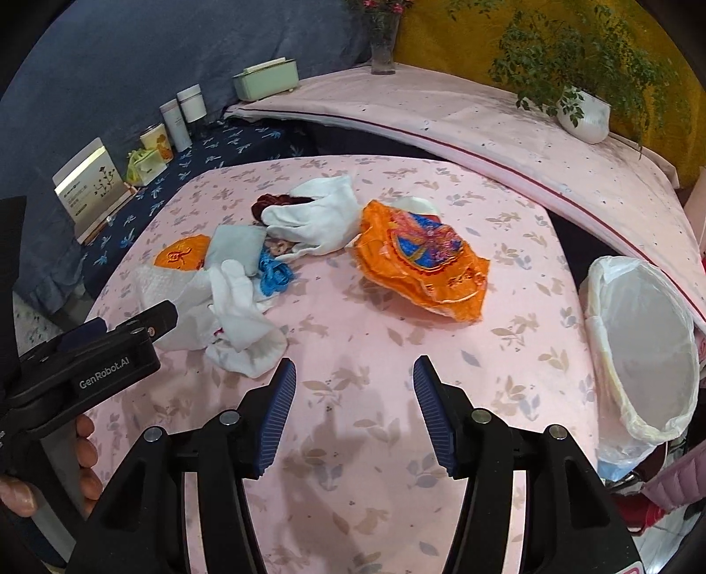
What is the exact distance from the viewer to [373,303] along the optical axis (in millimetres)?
244

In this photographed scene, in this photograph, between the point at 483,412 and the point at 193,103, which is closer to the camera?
the point at 483,412

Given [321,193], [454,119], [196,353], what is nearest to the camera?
[196,353]

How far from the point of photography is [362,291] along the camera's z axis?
0.254 meters

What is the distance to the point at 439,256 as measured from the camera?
220 mm

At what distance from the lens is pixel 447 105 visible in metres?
0.493

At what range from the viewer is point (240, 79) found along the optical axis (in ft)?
1.877

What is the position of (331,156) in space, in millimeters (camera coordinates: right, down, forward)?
(-39, -235, 417)

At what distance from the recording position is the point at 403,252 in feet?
0.731

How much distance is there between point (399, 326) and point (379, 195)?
0.192 meters

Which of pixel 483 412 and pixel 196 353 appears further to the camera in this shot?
pixel 196 353

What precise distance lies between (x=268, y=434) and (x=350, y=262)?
0.217 m

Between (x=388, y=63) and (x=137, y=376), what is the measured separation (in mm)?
1166

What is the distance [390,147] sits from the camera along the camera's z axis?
0.448 m

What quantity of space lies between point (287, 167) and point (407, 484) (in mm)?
462

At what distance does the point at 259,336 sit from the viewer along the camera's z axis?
0.686 feet

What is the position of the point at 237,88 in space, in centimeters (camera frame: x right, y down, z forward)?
(-38.5, -68.3, 64.1)
